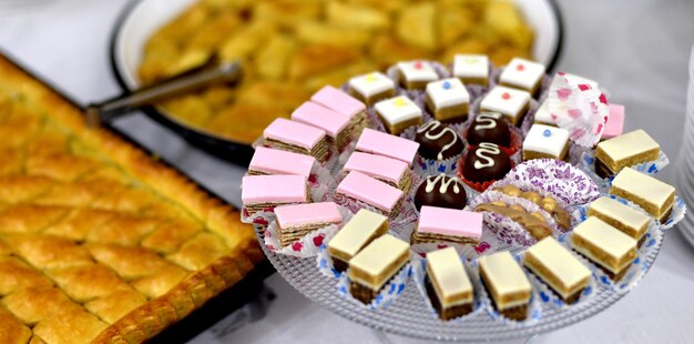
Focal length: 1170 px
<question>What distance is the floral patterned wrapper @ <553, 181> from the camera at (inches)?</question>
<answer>26.6 inches.</answer>
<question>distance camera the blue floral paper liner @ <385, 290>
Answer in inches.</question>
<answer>24.7 inches.</answer>
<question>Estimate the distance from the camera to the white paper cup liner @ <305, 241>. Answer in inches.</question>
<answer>25.9 inches.</answer>
